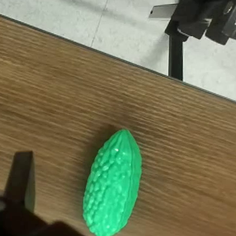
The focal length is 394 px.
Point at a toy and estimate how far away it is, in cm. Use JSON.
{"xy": [113, 185], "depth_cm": 32.6}
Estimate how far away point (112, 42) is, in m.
1.04
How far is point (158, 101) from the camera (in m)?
0.34
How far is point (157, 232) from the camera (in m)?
0.38
